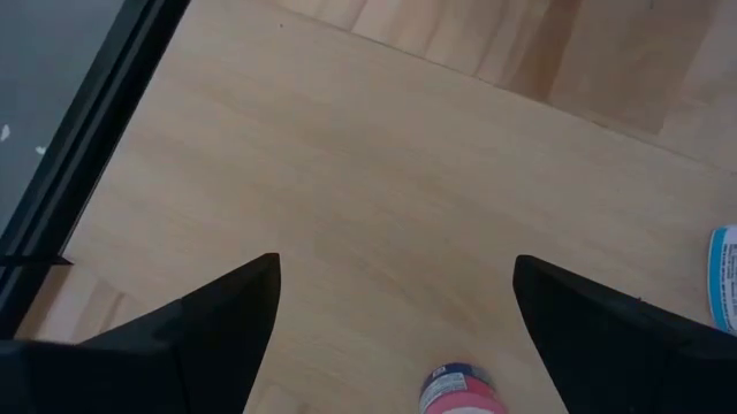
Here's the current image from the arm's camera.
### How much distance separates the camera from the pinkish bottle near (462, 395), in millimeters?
about 139 millimeters

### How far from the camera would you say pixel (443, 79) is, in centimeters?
about 20.3 centimeters

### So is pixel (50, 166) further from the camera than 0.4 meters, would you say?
no

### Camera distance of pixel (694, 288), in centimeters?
about 17.3 centimeters

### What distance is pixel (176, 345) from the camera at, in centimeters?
about 5.8 centimeters

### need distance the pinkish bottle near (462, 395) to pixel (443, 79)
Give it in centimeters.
about 15.4 centimeters

